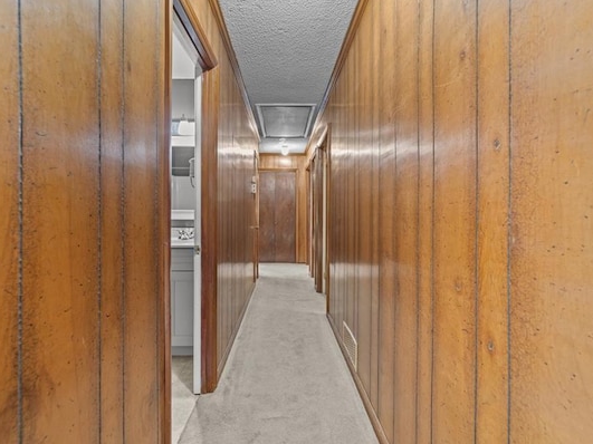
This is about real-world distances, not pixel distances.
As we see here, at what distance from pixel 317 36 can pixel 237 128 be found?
1.12 metres

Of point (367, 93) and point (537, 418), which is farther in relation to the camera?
point (367, 93)

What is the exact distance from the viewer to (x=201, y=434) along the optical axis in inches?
63.8

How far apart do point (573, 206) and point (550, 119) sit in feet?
0.57

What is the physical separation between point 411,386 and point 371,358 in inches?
22.1

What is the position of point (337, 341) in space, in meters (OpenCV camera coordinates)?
(0.35, 1.03, 2.77)

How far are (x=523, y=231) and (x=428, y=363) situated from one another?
615 mm

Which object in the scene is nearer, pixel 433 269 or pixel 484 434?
pixel 484 434

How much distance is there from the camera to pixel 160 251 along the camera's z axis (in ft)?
3.86

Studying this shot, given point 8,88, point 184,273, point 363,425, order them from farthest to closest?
point 184,273
point 363,425
point 8,88

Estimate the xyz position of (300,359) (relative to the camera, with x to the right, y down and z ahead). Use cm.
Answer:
(3, 105, 246)

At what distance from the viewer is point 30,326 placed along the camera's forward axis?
60cm

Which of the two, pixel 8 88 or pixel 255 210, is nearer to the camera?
pixel 8 88

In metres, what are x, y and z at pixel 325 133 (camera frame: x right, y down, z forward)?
(0.34, -1.05, 3.77)

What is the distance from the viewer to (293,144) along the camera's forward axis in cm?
610

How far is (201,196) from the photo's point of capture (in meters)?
1.93

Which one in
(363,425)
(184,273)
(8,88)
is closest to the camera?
(8,88)

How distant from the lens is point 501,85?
754mm

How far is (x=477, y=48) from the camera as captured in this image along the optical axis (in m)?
0.84

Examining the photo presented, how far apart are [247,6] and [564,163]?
204 cm

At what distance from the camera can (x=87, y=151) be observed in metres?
0.74

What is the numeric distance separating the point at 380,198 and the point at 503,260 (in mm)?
906

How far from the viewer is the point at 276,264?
6930 millimetres
